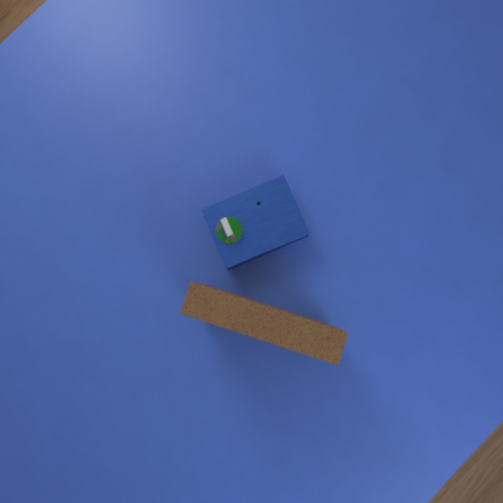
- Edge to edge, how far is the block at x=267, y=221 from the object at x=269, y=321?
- 4 cm.
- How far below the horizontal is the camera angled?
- 83 deg.
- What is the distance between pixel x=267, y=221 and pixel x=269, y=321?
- 22 cm.
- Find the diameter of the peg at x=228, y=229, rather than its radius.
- 5 cm.
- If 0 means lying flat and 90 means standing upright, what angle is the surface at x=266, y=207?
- 0 deg.
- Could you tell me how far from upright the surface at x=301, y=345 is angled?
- 90 deg.
